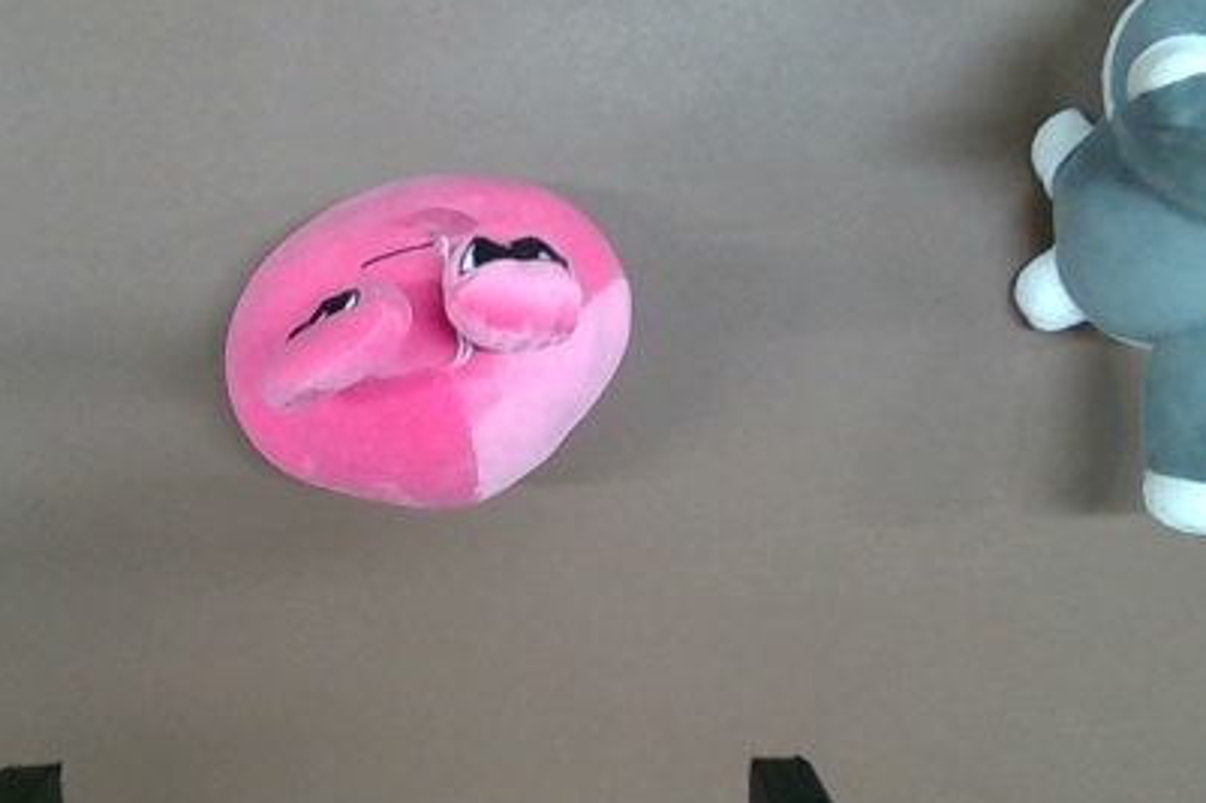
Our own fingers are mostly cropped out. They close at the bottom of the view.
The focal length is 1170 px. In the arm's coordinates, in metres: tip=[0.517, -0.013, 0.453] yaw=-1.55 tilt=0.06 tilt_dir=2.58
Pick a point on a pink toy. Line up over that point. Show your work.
Pink toy: pixel (428, 338)
Spot straight below the gripper: (475, 384)
Gap right in the picture ≈ -0.018 m
Gap up in the picture ≈ 0.019 m
Picture right, in the arm's axes = (cos(yaw), sin(yaw)) = (cos(-1.55), sin(-1.55)) = (0.021, -1.000)
Picture up, in the arm's axes = (-sin(yaw), cos(yaw)) = (1.000, 0.021)
Move = gap right × picture right + gap up × picture up = -0.018 × (0.021, -1.000) + 0.019 × (1.000, 0.021) = (0.019, 0.018) m
Goal = tip + move = (0.517, -0.013) + (0.019, 0.018) = (0.536, 0.005) m
Length of the move = √(0.019² + 0.018²) = 0.026 m
Lined up before moving (within 0.02 m)? 0.026 ≥ 0.02, so no
